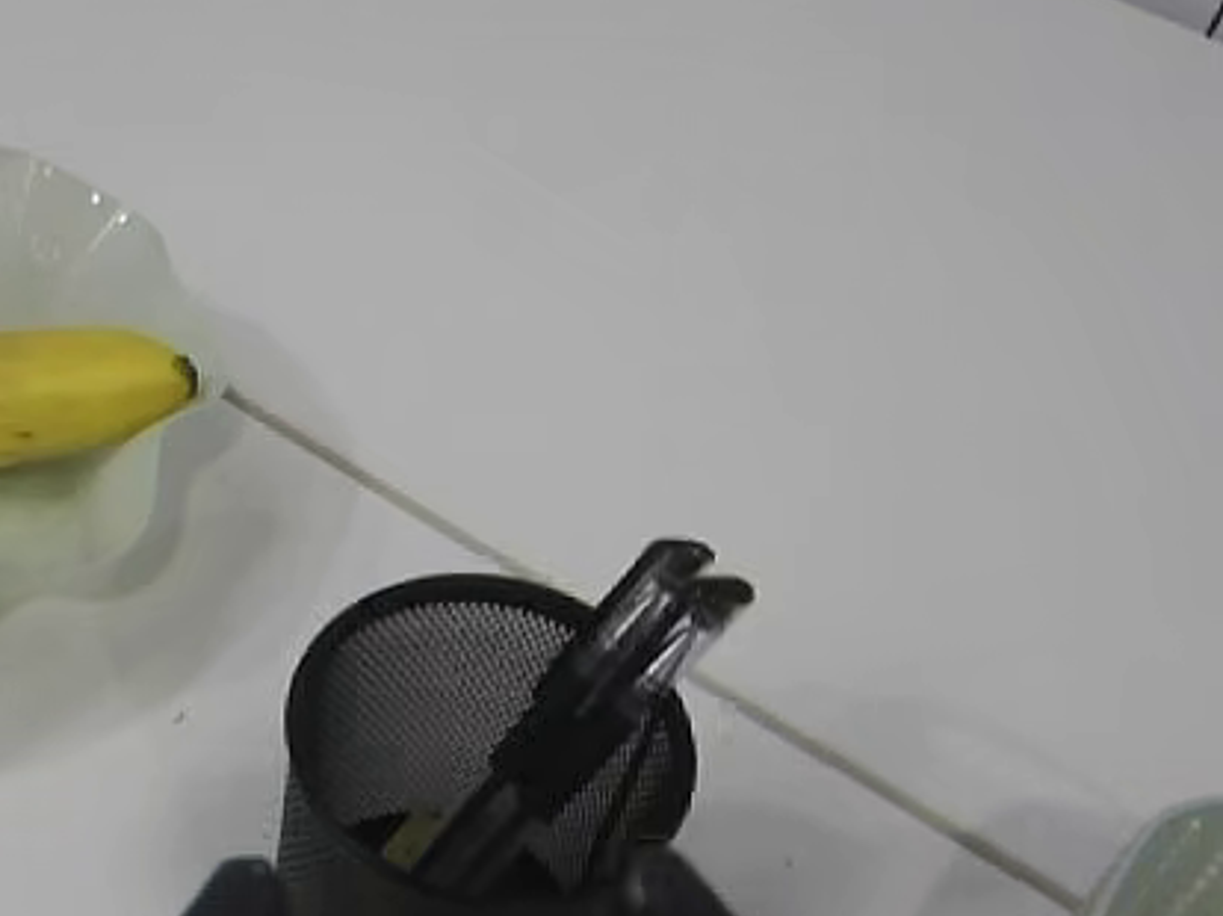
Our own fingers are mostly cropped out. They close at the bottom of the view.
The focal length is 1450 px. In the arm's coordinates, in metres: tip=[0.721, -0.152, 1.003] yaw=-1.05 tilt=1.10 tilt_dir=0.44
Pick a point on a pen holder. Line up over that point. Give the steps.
Pen holder: at (468, 861)
Spot straight below the gripper: below the image
Error right in the image ≈ 0.038 m
Error up in the image ≈ 0.098 m
Image right, in the arm's axes = (cos(yaw), sin(yaw)) = (cos(-1.05), sin(-1.05)) = (0.498, -0.867)
Image up, in the arm's axes = (-sin(yaw), cos(yaw)) = (0.867, 0.498)
Move = error right * image right + error up * image up = 0.038 * (0.498, -0.867) + 0.098 * (0.867, 0.498) = (0.104, 0.016) m
Target = tip + move = (0.721, -0.152) + (0.104, 0.016) = (0.825, -0.136) m
Length of the move = sqrt(0.104^2 + 0.016^2) = 0.105 m
Lined up before the move (within 0.02 m)? 0.105 >= 0.02, so no
